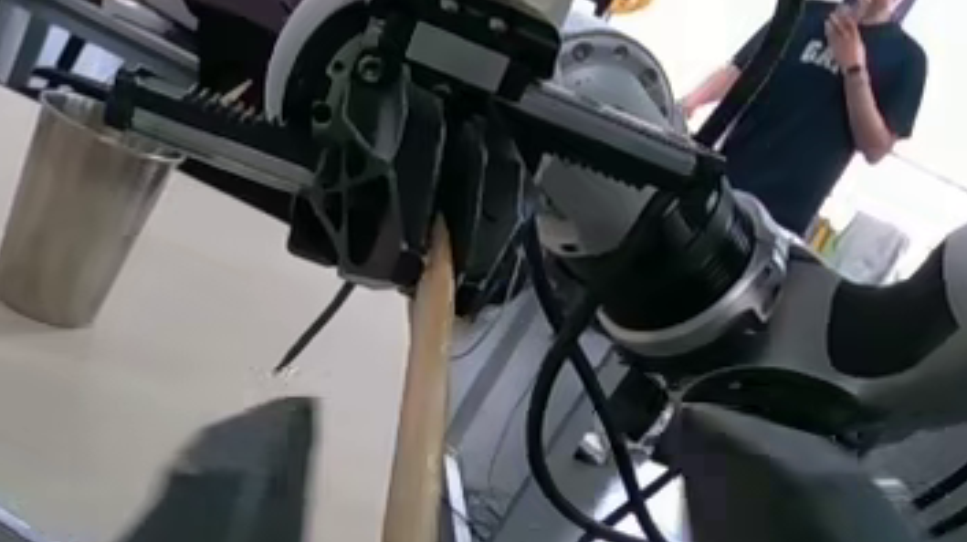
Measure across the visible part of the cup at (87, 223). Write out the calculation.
Actual span ≈ 5.5 cm
Edges: (17, 184), (132, 248)
Span in pixels = √((132 - 17)² + (248 - 184)²) = 132 px
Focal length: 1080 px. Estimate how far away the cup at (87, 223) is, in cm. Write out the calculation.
Depth = focal length · actual span / span in pixels = 1080 · 5.5 / 132 = 45.0 cm
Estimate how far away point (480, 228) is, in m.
0.177
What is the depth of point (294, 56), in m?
0.220
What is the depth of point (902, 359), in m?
0.356
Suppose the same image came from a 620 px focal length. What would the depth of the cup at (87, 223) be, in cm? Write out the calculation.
Depth = focal length · actual span / span in pixels = 620 · 5.5 / 132 = 25.8 cm
